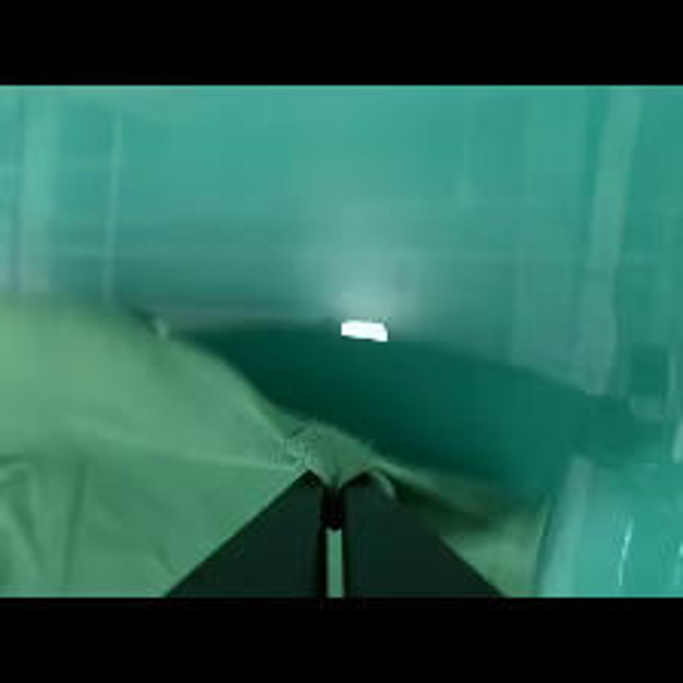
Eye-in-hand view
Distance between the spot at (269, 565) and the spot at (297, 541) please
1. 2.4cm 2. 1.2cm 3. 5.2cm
2.
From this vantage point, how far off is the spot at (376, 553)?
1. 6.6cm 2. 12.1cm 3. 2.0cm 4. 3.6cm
2.
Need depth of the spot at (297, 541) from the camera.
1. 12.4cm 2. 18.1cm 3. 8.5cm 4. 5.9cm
1.
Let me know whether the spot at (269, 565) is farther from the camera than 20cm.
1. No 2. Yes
1.
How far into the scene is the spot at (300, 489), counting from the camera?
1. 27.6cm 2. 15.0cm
2.
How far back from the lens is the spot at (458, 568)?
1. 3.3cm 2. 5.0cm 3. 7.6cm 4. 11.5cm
4.
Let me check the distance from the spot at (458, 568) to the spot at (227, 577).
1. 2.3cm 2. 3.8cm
2.
